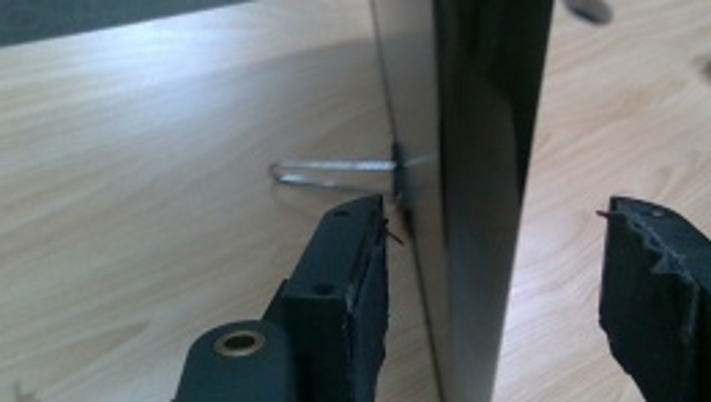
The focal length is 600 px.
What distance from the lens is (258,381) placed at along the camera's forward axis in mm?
65

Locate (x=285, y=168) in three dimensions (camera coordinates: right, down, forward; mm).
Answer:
(-38, -18, 344)

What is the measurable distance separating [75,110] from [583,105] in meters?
0.326

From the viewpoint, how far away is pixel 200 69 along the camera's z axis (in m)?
0.380

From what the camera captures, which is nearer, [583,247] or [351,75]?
[583,247]

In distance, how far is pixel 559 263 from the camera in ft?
1.088

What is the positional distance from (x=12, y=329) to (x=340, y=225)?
0.228 meters

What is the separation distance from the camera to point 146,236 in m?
0.305

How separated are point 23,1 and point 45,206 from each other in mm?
1213

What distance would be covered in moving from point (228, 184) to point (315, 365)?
26.3 cm

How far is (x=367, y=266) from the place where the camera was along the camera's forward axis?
0.087 meters

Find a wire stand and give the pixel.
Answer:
(329, 176)

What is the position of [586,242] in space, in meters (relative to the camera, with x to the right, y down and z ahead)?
(0.140, 0.025, 0.344)

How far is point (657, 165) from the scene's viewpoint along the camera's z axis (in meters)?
0.396

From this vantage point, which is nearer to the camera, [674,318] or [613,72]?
[674,318]

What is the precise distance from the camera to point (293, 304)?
76 millimetres

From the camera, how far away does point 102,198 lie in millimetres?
316

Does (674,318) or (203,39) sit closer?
(674,318)
